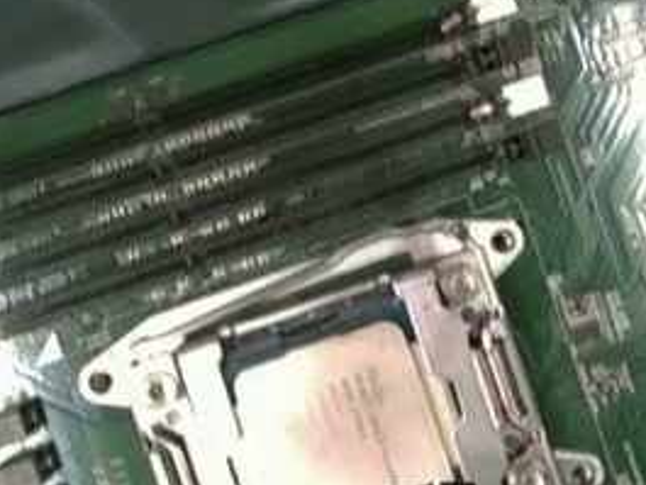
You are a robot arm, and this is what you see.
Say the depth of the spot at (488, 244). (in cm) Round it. About 22 cm
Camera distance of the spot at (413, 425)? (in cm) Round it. About 21 cm
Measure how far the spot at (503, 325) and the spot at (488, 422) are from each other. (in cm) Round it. About 2 cm
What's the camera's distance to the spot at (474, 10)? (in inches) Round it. About 8 in
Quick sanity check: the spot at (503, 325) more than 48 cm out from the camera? No
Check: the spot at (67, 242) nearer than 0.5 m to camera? Yes
